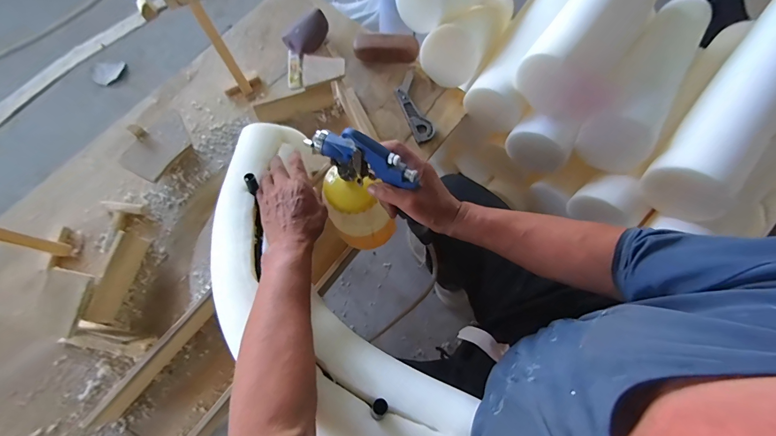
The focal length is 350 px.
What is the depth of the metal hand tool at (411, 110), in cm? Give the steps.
Edges: (406, 74), (430, 141)
Real span parallel to the image plane ≈ 16.5 cm
Span in pixels = √((430 − 406)² + (141 − 74)²) = 71 px
Depth = focal length × real span / span in pixels = 350 × 16.5 / 71 = 81.3 cm
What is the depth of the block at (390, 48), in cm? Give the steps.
Edges: (353, 46), (419, 49)
Real span parallel to the image plane ≈ 16.4 cm
Span in pixels = √((419 − 353)² + (49 − 46)²) = 66 px
Depth = focal length × real span / span in pixels = 350 × 16.4 / 66 = 87.0 cm
